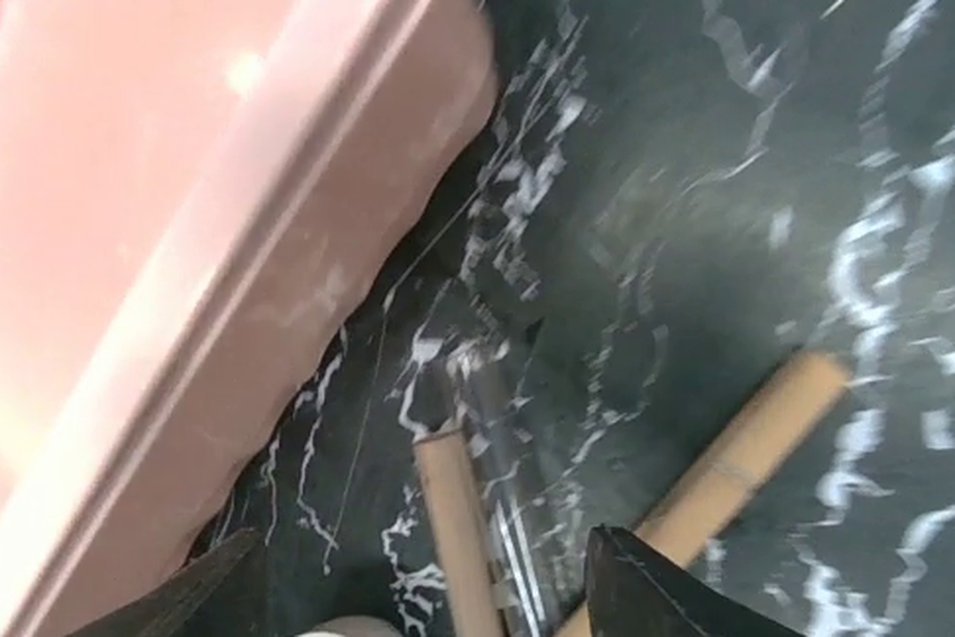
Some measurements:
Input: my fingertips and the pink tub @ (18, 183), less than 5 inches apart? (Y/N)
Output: N.
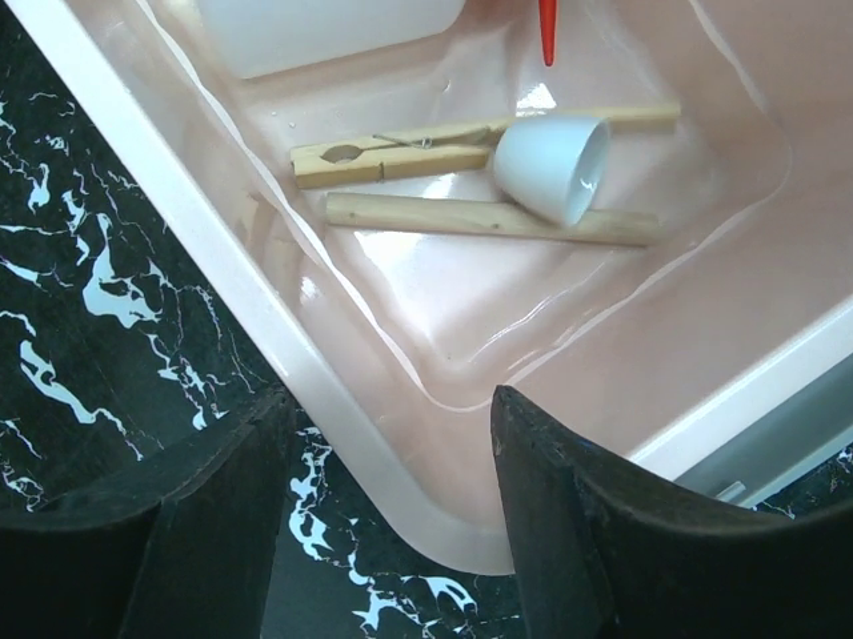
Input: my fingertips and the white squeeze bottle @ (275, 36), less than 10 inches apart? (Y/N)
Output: Y.
